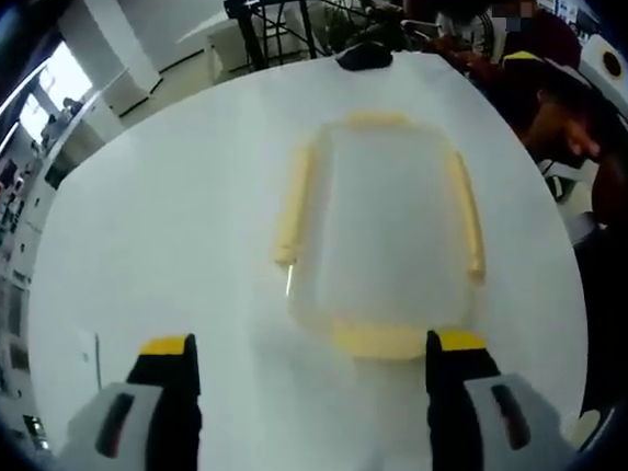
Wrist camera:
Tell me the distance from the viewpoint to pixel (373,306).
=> ~155 mm
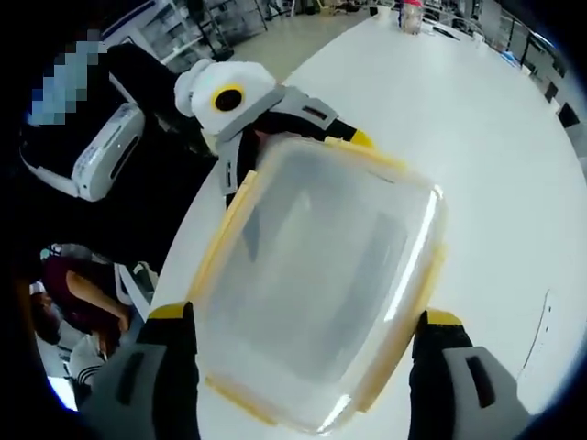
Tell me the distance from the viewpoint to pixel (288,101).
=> ~158 mm
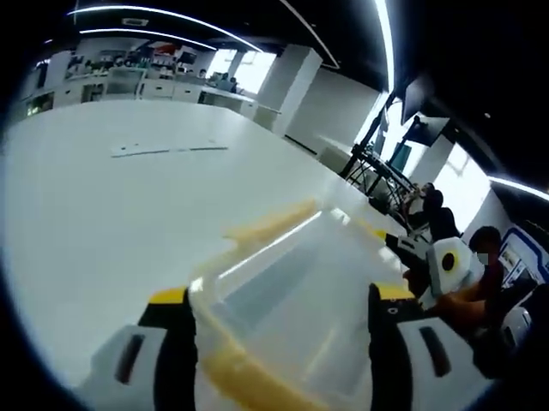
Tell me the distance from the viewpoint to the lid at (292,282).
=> ~183 mm
